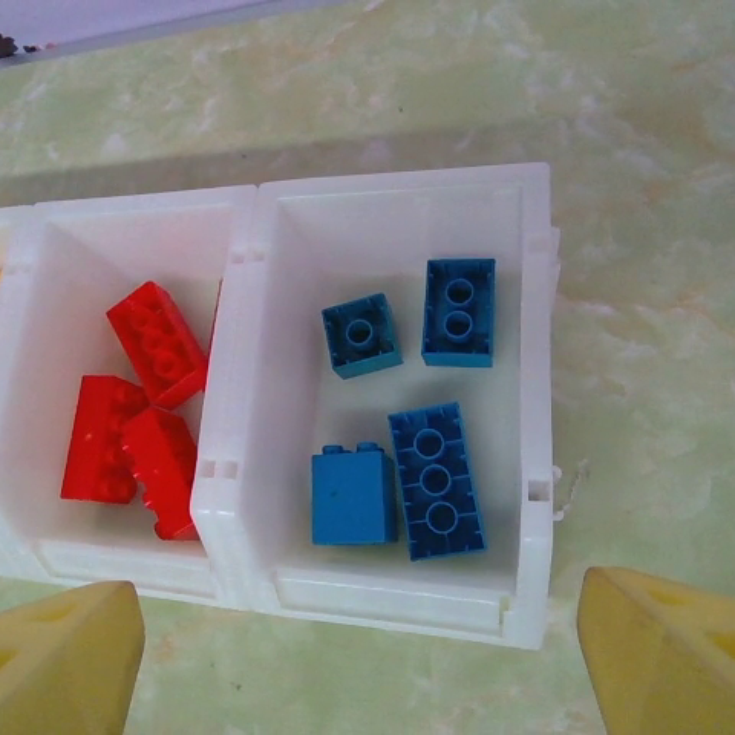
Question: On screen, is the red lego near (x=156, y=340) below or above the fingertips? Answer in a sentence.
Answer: The red lego near (x=156, y=340) appears above the fingertips in the camera image.

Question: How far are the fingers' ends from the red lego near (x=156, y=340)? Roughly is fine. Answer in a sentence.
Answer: The gap from the gripper tips to the red lego near (x=156, y=340) is around 26 cm.

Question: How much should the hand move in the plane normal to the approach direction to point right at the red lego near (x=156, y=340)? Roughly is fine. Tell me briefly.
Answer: You'd move 10 cm left and 5 cm down.

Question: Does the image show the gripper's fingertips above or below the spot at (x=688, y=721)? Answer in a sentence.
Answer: The gripper's fingertips appear above the spot at (x=688, y=721) in the image.

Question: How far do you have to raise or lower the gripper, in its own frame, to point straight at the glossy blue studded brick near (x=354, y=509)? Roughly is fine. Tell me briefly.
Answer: Move 9 cm down.

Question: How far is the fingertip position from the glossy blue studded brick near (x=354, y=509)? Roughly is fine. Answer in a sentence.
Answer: The straight-line distance between the gripper tips and the glossy blue studded brick near (x=354, y=509) is 16 cm.

